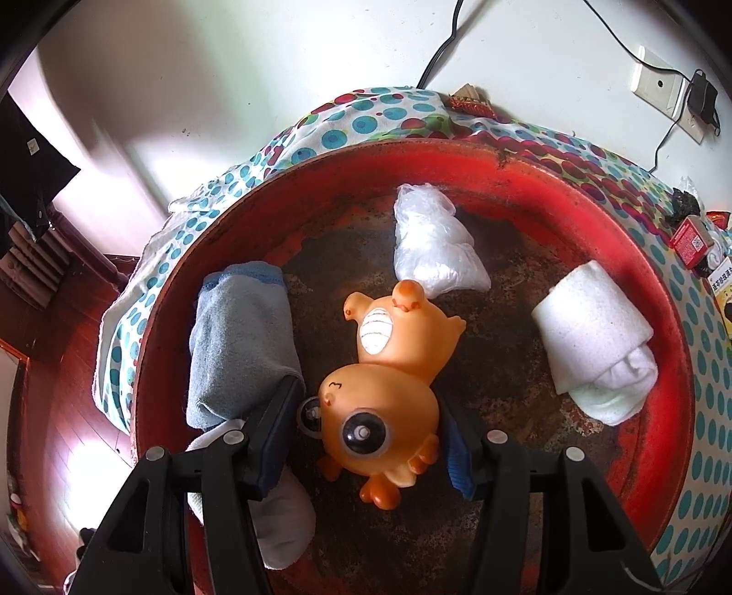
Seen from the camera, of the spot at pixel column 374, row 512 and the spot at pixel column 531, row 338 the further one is the spot at pixel column 531, row 338.
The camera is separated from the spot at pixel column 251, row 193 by 0.164 m.
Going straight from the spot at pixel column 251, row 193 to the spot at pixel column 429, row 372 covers 0.154 m.
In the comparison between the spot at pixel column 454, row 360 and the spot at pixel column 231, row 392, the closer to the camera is the spot at pixel column 231, row 392.
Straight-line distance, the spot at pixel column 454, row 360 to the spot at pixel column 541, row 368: 0.052 m.
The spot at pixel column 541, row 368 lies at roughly 0.132 m from the camera.
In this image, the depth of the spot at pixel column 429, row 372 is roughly 0.103 m.
